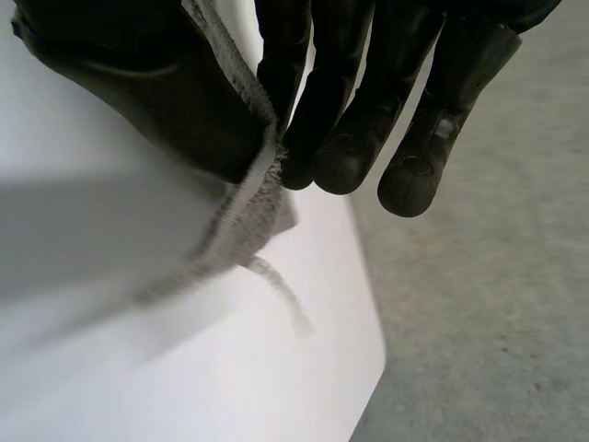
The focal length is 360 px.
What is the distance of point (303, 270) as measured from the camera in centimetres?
48.8

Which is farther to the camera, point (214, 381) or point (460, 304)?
point (460, 304)

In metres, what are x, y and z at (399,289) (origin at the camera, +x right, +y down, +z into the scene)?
(0.207, 0.137, 0.692)

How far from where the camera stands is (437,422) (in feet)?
2.274

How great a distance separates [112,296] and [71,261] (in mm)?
37

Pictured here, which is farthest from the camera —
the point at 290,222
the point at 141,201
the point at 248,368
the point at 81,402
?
the point at 290,222

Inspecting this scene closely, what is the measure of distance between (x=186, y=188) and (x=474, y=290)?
53.6cm

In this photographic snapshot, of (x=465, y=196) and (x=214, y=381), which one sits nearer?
(x=214, y=381)

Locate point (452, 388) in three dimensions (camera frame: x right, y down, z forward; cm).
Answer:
(30.0, 31.7, 67.1)

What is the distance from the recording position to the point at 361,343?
0.613m

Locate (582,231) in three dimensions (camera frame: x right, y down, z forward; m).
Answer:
(0.445, 0.021, 0.549)

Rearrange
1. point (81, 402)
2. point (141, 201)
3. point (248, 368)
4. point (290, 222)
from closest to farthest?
point (81, 402), point (141, 201), point (248, 368), point (290, 222)

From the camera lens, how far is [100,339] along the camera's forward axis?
0.238 metres

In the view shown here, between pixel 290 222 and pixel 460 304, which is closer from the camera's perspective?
pixel 290 222

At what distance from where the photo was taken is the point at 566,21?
525mm

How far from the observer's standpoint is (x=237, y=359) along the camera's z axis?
34.2 cm

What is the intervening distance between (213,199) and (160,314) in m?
0.125

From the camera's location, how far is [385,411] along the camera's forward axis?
73.9 centimetres

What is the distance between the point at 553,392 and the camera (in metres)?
0.595

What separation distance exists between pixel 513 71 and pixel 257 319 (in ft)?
1.772

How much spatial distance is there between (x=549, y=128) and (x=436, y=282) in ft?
1.005

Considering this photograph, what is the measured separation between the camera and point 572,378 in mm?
581

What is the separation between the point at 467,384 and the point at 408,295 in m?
0.189
